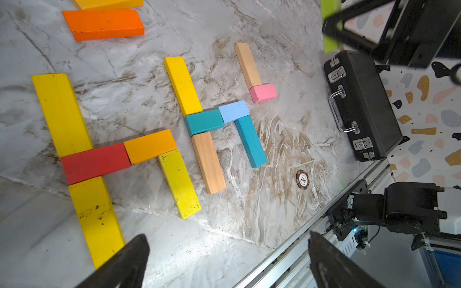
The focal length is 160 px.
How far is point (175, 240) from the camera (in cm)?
22.2
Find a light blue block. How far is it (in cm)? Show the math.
Location: (244, 123)
Endpoints: (241, 117), (260, 165)
Span in the image = √((260 - 241)² + (165 - 117)²) = 52 px
Real span ≈ 9.0 cm
Distance from the camera = focal length × real span / span in the image = 160 × 9.0 / 52 = 27.7 cm
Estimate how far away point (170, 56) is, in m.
0.270
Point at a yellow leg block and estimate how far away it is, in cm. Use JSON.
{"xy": [92, 201], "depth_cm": 17.9}
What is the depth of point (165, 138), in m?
0.227
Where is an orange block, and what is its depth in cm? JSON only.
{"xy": [92, 24], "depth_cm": 21.4}
